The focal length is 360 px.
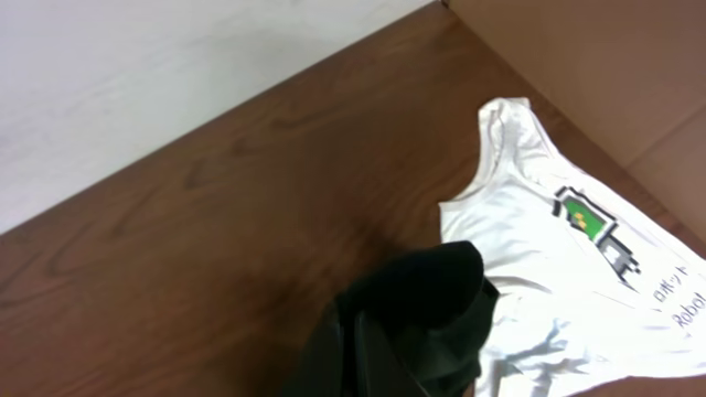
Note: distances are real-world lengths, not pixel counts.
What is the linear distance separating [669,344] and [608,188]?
20.2cm

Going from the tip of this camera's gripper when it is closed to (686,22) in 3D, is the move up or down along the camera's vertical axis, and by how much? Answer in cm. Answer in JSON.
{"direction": "up", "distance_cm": 21.3}

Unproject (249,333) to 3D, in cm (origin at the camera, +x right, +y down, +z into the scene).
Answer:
(-13.2, 18.2, 47.3)

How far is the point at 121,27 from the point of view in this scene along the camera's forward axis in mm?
431

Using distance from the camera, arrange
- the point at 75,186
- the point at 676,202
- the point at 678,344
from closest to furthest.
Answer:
the point at 678,344 → the point at 676,202 → the point at 75,186

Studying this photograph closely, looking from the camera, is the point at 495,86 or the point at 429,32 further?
the point at 429,32

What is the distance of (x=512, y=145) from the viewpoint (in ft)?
1.736

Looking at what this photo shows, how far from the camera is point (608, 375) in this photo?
0.412 metres

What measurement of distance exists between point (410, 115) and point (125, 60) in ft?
1.352

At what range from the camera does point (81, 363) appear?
0.480 meters

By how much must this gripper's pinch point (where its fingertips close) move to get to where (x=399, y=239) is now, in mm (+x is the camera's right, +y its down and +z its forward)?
(71, 26, 408)

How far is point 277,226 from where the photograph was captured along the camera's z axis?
52.8 centimetres

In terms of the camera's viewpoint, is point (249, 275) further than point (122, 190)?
No

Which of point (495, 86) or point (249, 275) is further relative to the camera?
point (495, 86)

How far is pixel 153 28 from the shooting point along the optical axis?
45.1 centimetres

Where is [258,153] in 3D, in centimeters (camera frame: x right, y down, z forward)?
(-14.7, -6.9, 58.0)

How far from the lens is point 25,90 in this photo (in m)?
0.430

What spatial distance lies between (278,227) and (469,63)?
42.1 centimetres

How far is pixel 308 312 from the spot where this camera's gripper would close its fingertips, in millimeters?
404

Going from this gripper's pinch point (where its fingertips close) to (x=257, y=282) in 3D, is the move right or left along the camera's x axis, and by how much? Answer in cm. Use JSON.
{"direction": "left", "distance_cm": 12.8}

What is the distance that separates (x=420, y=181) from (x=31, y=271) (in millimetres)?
606

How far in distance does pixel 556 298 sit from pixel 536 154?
7.89 inches

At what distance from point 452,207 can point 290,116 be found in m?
0.303

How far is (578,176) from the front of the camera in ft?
1.650

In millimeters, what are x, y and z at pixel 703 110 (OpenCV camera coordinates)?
(387, -94, 389)

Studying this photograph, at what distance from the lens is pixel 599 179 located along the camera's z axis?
1.664 ft

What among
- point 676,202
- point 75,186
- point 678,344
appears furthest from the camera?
point 75,186
